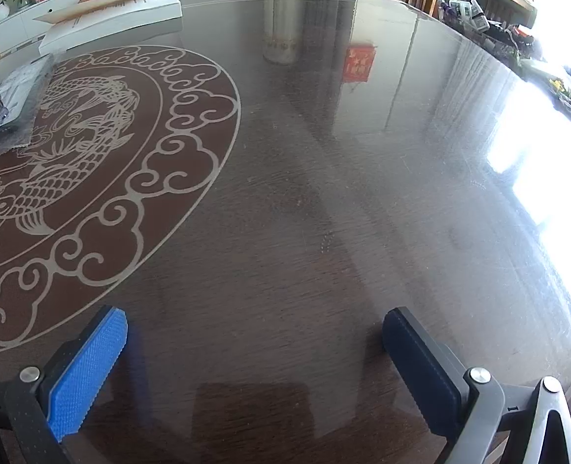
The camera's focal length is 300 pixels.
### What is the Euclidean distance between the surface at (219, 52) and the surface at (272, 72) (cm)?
6.4 centimeters

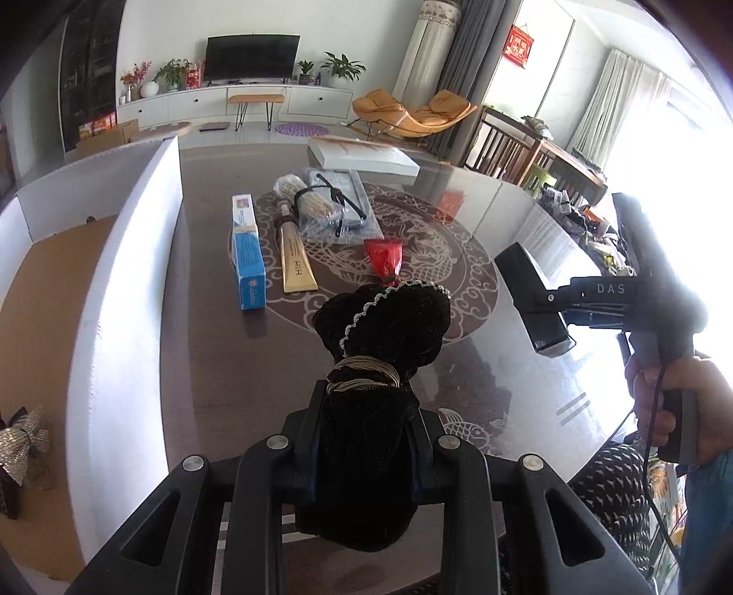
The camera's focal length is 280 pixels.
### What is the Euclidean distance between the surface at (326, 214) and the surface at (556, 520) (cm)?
31.3 centimeters

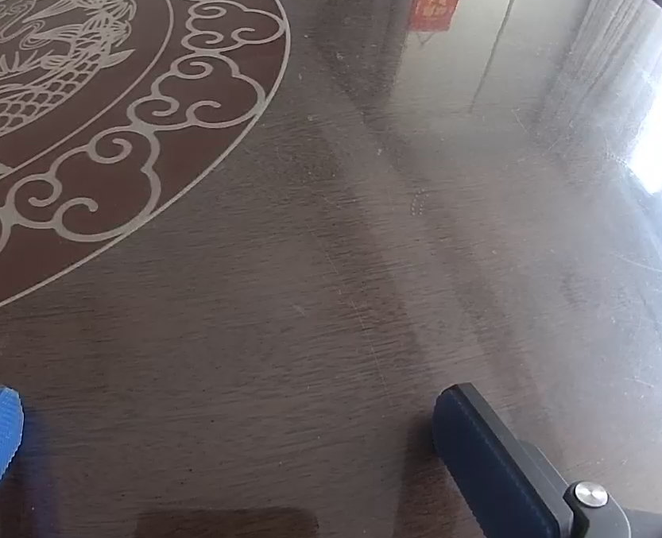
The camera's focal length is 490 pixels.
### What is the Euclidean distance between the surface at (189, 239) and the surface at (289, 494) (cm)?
7.5 centimeters

